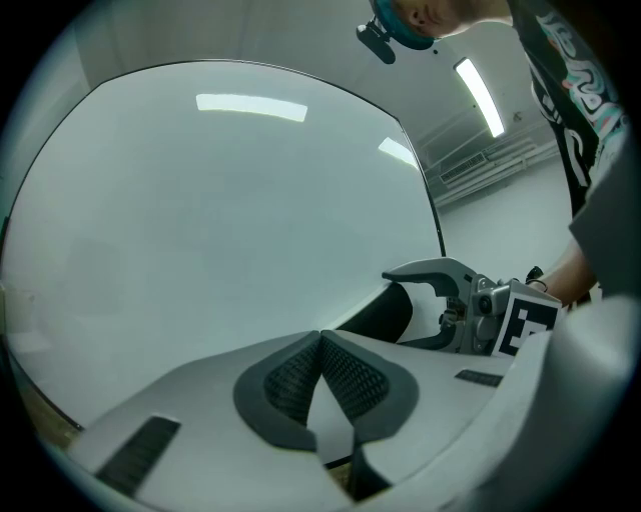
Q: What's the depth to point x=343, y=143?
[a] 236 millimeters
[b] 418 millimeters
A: [a]
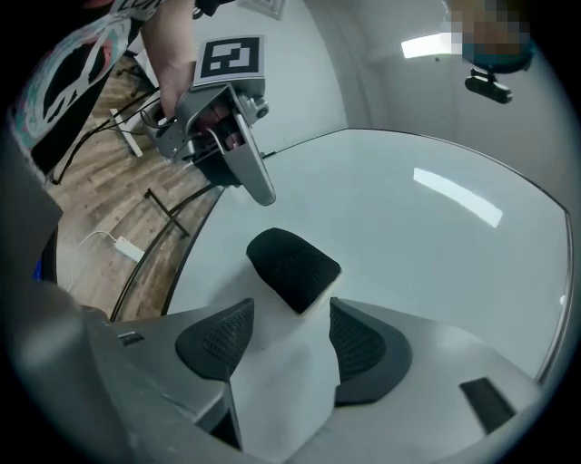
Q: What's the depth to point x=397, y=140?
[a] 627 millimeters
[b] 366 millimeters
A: [b]
